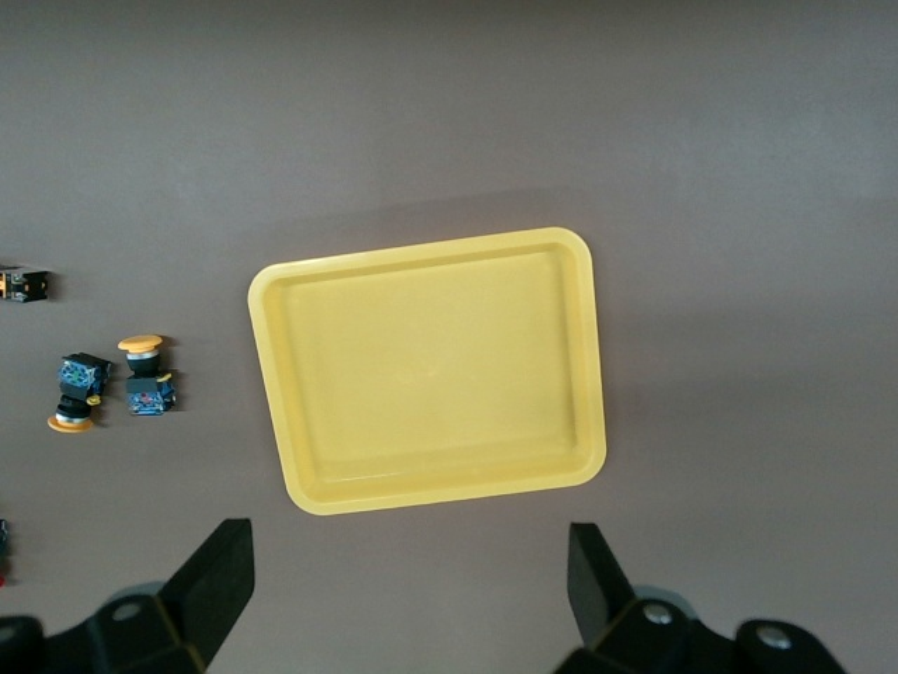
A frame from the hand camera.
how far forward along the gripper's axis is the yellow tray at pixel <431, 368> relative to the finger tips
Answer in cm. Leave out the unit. 40.1
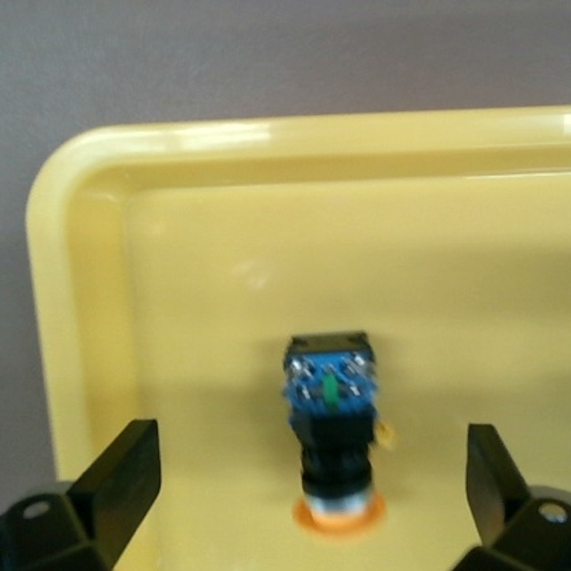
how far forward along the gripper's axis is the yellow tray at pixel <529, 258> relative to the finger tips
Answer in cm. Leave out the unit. 6.6
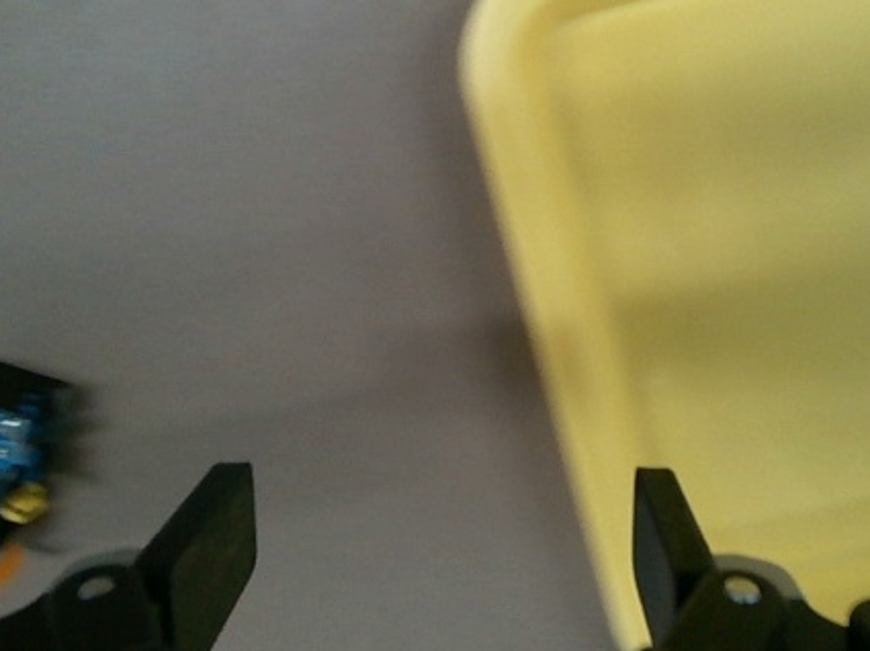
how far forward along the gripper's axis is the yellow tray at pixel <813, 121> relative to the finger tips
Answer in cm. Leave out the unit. 10.1
